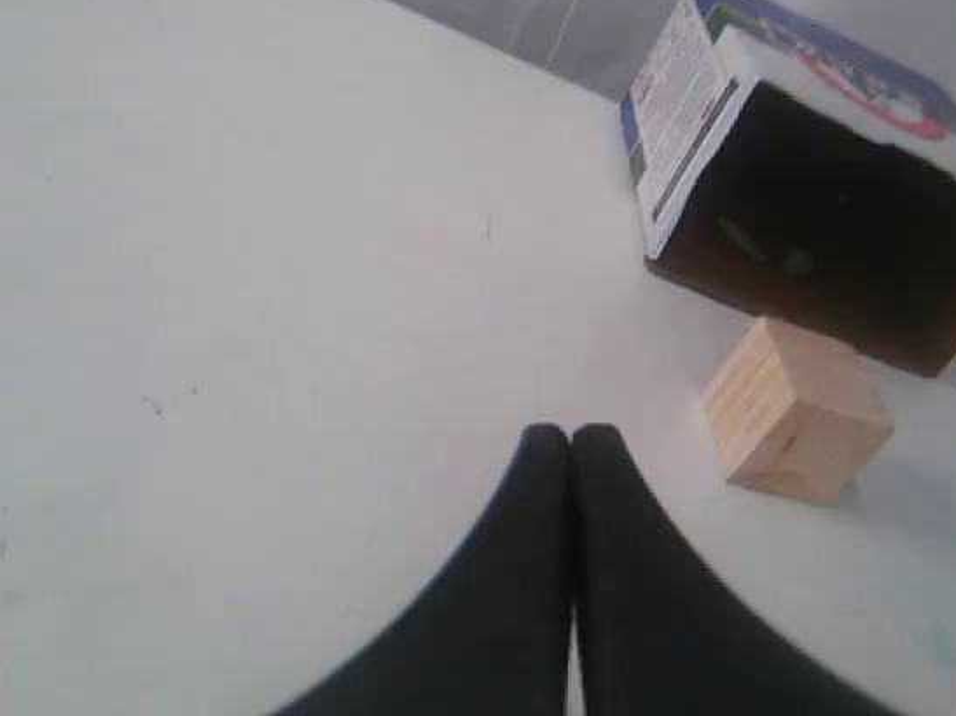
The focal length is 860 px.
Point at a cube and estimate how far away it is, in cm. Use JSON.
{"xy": [797, 411], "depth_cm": 38.7}
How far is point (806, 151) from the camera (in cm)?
47.7
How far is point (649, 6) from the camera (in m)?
0.702
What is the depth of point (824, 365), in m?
0.415
